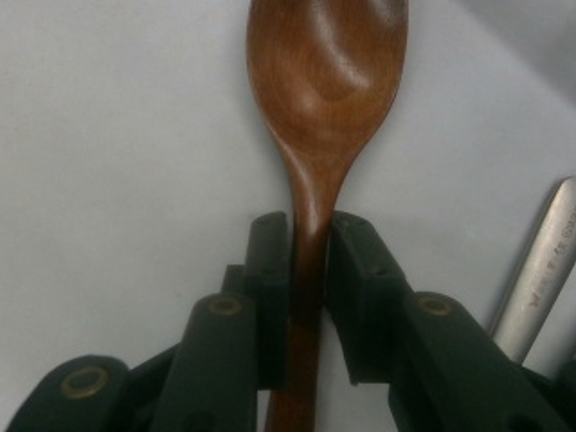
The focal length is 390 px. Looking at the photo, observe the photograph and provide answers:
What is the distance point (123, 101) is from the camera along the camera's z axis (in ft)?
0.371

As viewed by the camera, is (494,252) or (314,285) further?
(494,252)

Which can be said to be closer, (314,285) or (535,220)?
(314,285)

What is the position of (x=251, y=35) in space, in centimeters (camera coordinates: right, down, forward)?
(-0.8, -4.0, 8.7)

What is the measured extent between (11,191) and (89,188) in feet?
0.078

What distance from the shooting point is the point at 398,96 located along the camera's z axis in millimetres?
112

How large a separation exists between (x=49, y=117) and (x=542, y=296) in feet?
0.490

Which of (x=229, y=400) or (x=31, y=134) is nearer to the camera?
(x=229, y=400)

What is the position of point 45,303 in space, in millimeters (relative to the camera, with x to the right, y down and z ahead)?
(-72, 26, 112)

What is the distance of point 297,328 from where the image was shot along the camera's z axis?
0.291 ft

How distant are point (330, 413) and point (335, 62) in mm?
93

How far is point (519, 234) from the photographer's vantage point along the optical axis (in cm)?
11.2

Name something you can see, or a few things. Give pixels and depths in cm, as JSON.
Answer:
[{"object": "wooden spoon", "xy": [324, 99], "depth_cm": 8.6}]

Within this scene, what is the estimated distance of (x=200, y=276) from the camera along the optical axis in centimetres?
11.2

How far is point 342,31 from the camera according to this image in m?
0.084

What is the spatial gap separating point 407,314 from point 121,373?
0.045 m

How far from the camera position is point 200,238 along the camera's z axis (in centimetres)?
11.2

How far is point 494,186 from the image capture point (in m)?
0.112
